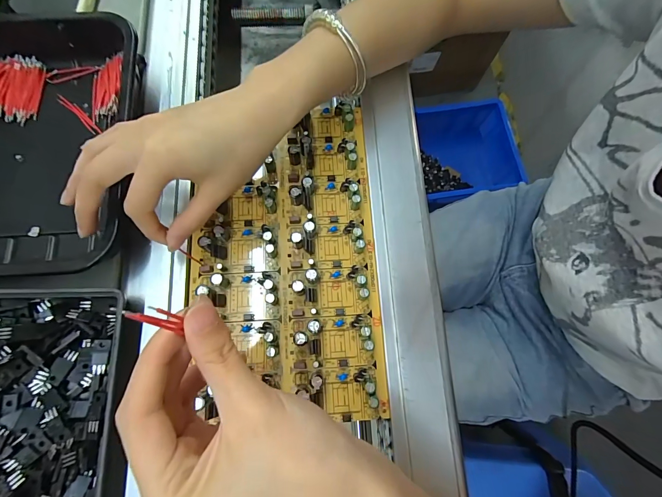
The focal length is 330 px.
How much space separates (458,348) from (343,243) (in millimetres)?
245

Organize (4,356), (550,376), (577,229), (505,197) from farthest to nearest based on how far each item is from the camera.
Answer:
(505,197)
(550,376)
(577,229)
(4,356)

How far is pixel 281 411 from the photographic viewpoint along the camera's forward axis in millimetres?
129

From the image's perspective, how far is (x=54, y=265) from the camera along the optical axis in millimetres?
213

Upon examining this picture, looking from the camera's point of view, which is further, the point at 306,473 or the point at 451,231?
the point at 451,231

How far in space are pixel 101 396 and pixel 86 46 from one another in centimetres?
28.3

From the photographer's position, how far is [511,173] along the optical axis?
1.039m

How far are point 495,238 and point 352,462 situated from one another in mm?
408

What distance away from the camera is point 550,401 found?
0.402 m

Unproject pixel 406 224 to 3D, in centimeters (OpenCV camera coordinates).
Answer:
(10.1, -3.2, 44.1)

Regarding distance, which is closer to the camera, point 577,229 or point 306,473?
point 306,473

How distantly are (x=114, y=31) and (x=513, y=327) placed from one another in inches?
20.98

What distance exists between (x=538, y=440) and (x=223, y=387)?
26.77 inches

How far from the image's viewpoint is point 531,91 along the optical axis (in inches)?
44.64

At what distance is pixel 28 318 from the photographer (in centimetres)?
21.1

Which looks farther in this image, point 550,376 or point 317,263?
point 550,376

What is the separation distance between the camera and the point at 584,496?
18.72 inches

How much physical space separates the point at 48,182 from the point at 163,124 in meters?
0.149

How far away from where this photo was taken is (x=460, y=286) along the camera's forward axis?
0.461 metres

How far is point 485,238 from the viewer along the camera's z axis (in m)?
0.460

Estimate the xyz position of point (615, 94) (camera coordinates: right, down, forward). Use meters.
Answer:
(0.195, -0.106, 0.225)

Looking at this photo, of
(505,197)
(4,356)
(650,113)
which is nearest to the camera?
(4,356)

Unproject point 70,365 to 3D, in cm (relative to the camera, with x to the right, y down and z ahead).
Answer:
(-16.9, 7.6, 21.3)
